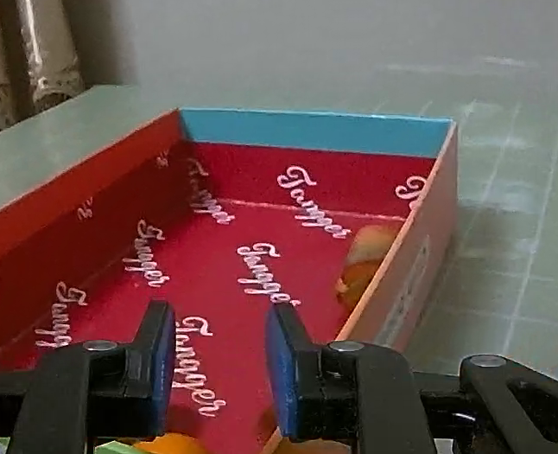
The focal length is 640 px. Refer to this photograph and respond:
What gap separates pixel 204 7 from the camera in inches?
25.64

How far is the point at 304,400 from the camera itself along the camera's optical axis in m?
0.093

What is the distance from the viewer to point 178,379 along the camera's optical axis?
0.241 meters

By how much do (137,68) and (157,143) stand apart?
412 mm

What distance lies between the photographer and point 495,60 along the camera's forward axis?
1.731ft

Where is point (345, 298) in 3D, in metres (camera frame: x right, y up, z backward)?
(0.027, -0.029, -0.260)

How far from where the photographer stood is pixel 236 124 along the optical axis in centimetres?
35.7

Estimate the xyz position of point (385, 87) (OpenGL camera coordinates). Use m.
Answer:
(0.100, 0.127, -0.589)

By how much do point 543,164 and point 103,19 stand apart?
21.53 inches

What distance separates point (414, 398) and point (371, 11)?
53.2 cm

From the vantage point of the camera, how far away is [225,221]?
1.169ft

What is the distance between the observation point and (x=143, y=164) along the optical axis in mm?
344

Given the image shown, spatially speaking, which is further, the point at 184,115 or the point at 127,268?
the point at 184,115

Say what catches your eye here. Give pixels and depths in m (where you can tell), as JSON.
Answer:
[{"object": "shallow box", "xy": [50, 249], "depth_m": 0.287}, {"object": "orange", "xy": [175, 448]}]

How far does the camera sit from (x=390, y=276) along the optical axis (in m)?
0.201

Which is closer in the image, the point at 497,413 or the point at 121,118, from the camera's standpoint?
the point at 497,413

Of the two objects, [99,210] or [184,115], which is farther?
[184,115]

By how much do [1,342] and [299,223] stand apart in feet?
0.537
